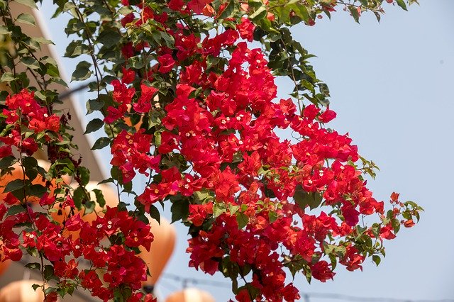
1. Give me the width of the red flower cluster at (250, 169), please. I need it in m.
My estimate is 0.37 m.
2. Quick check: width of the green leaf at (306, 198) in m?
I'd say 0.04 m.
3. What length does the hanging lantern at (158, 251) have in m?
Probably 0.35 m.
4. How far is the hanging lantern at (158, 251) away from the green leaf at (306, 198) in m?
About 2.74 m.
